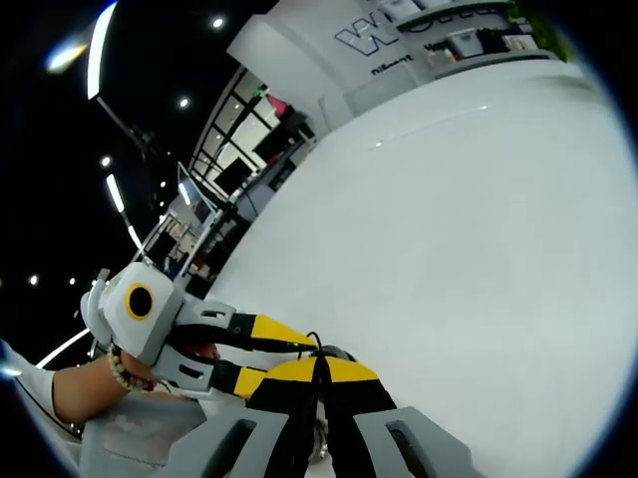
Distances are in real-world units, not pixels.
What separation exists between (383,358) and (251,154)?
415.0 centimetres

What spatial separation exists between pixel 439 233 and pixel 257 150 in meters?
3.52

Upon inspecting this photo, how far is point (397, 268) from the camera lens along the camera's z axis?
173 mm

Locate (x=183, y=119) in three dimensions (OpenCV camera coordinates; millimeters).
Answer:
(-2330, -2278, 2448)

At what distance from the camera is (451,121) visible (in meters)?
0.27

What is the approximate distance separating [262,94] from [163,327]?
362.8 centimetres

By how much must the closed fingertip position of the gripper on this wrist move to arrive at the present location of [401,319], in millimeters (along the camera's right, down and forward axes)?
(53, -14, 14)

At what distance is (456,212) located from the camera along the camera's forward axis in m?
0.16

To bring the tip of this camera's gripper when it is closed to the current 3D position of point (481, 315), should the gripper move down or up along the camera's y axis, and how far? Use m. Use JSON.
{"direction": "up", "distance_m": 0.024}

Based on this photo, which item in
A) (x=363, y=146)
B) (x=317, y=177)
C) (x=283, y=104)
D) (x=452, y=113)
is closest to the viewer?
(x=452, y=113)

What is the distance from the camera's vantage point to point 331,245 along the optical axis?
0.27 m

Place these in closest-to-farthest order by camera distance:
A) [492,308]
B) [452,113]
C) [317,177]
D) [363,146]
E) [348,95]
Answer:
[492,308] → [452,113] → [363,146] → [317,177] → [348,95]

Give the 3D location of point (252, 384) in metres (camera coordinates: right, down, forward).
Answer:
(-0.045, 0.085, 0.112)

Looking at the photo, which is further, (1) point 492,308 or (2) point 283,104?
(2) point 283,104

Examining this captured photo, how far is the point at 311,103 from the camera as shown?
1843 millimetres

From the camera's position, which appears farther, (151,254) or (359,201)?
(151,254)

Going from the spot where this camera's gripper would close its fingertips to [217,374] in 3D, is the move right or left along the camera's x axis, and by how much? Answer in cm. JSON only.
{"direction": "left", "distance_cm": 7.6}

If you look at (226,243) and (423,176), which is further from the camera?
(226,243)

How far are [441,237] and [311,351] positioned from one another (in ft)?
0.46

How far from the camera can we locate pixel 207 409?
0.20m

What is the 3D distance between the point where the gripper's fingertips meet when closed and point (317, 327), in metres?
0.07

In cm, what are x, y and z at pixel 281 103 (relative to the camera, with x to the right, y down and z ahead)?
(-44.3, -166.5, 186.9)

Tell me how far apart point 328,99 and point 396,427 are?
2.38 m

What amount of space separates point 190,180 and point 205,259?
118.28 inches

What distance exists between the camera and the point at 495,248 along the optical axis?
0.12 metres

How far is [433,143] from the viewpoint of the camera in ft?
0.86

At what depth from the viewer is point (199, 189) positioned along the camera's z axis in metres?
0.59
